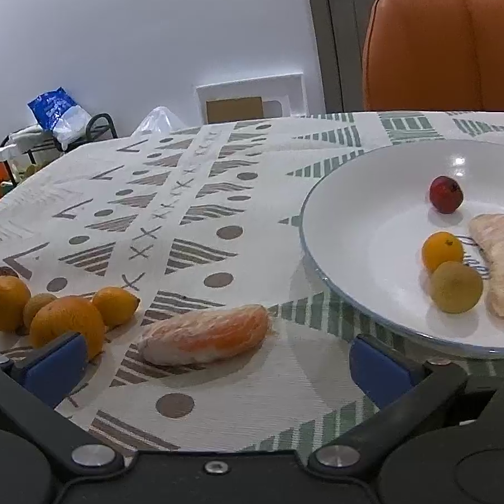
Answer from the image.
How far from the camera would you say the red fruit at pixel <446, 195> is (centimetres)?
About 24.7 centimetres.
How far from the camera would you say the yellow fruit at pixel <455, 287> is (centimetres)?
About 17.5 centimetres.
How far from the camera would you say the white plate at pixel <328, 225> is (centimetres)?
About 23.6 centimetres.
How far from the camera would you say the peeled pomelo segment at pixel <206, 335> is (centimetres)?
About 19.6 centimetres.
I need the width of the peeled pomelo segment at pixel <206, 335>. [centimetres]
My estimate is 2.7 centimetres.
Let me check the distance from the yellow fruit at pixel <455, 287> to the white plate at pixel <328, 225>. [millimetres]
Around 84 millimetres.
